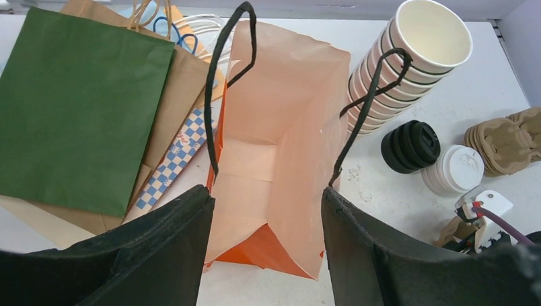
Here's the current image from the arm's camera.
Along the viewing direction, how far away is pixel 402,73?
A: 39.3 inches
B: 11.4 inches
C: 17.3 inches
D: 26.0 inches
B
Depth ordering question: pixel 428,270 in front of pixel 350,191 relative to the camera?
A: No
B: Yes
B
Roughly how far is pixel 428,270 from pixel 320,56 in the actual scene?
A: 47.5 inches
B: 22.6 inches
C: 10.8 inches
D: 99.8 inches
C
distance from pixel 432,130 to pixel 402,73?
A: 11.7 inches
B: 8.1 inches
A
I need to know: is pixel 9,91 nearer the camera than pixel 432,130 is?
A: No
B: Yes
B
